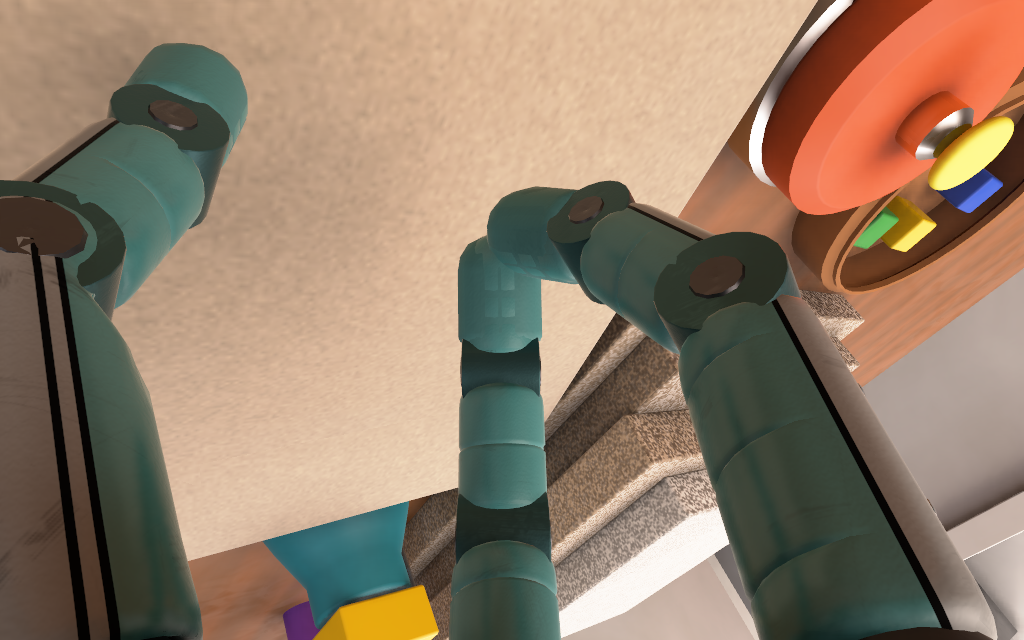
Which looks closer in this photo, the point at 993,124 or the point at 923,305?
the point at 993,124

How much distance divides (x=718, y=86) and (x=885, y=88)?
0.063 metres

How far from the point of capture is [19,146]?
0.136 m

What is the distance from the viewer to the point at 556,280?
0.414 ft

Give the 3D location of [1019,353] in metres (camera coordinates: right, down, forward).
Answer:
(0.867, 0.057, 1.068)

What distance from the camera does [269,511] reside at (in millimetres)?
317

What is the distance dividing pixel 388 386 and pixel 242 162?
13.2 centimetres

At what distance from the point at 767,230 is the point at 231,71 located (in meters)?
0.346

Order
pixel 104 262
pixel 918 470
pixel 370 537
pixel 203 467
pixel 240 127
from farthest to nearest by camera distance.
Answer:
pixel 918 470 > pixel 370 537 > pixel 203 467 > pixel 240 127 > pixel 104 262

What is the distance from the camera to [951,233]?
450mm

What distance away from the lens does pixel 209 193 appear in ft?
0.342

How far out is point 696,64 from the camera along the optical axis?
199 millimetres

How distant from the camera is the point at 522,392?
0.131m

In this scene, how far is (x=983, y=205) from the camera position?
438 millimetres

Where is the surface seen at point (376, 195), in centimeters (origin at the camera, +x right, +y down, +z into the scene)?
(-4.1, -3.7, 18.7)

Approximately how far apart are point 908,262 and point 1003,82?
23.3 centimetres

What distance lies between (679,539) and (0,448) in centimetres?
40.6

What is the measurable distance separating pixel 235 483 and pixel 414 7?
0.224m

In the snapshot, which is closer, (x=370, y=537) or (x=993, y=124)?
(x=993, y=124)

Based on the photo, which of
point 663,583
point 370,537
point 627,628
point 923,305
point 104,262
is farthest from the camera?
point 627,628

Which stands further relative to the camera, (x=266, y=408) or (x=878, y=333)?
(x=878, y=333)

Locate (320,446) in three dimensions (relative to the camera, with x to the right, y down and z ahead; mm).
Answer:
(-88, 58, 288)

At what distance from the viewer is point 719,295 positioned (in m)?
0.082
